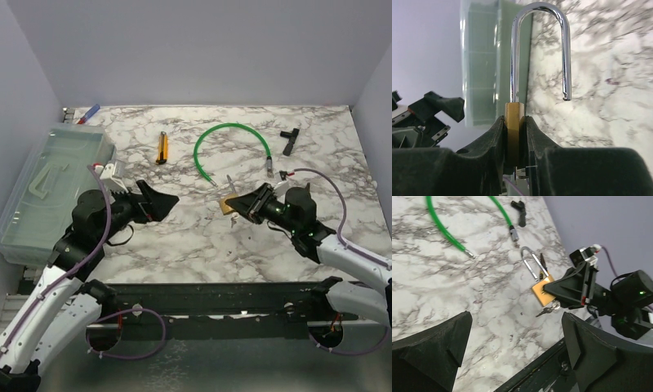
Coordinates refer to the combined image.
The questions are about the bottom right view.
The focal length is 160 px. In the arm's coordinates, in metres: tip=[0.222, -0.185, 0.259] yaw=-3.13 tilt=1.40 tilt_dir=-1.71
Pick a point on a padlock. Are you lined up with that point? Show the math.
Padlock: pixel (542, 292)
Going straight down, the gripper lands at: (438, 348)
Gap right in the image ≈ 0.121 m
Gap up in the image ≈ 0.097 m
Image right, in the arm's axes = (cos(yaw), sin(yaw)) = (cos(-3.13), sin(-3.13)) = (-1.000, -0.012)
Image up, in the arm's axes = (-sin(yaw), cos(yaw)) = (0.012, -1.000)
Move = gap right * image right + gap up * image up = 0.121 * (-1.000, -0.012) + 0.097 * (0.012, -1.000) = (-0.120, -0.098) m
Target = tip + move = (0.222, -0.185) + (-0.120, -0.098) = (0.102, -0.283) m
Distance to move = sqrt((-0.120)^2 + (-0.098)^2) = 0.155 m
Lined up (within 0.02 m)? 0.155 >= 0.02, so no
